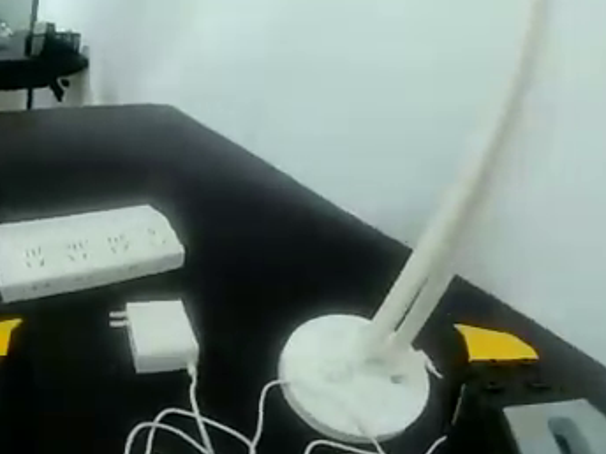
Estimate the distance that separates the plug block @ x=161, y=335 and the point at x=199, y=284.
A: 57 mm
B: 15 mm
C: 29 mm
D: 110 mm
D
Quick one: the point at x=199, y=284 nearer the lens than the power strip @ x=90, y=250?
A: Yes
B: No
B
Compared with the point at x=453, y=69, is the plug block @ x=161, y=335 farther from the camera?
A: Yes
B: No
B
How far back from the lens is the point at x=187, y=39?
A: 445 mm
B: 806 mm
B
